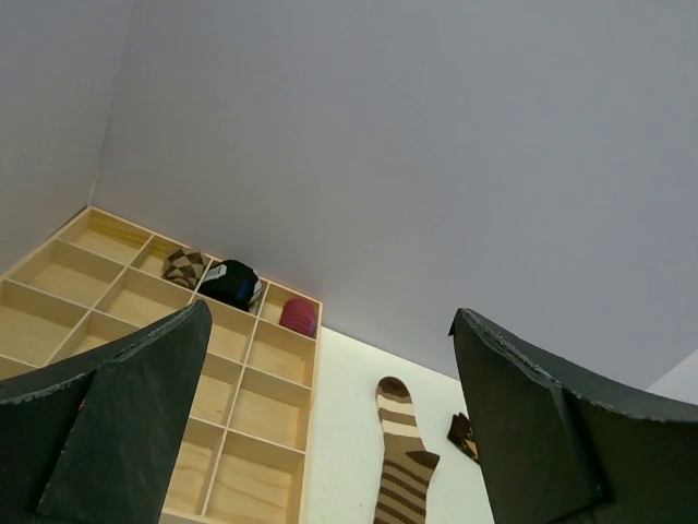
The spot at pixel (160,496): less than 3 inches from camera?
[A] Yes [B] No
B

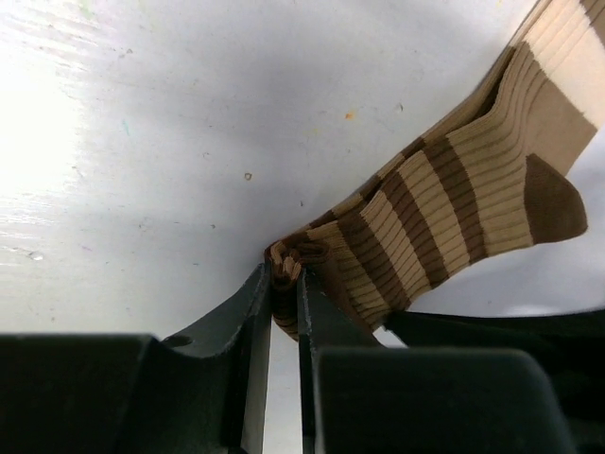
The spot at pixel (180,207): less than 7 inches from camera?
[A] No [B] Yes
B

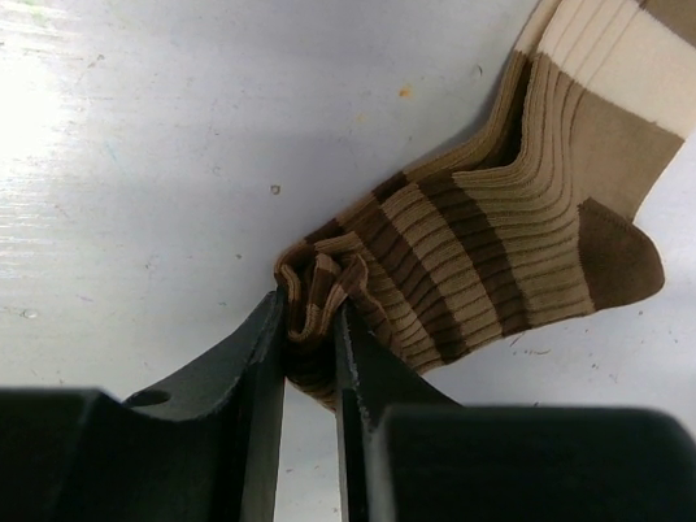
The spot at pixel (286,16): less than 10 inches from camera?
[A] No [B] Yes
B

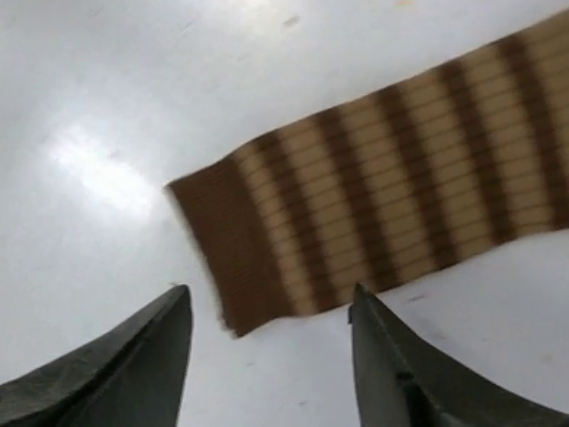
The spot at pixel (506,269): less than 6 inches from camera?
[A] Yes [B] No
B

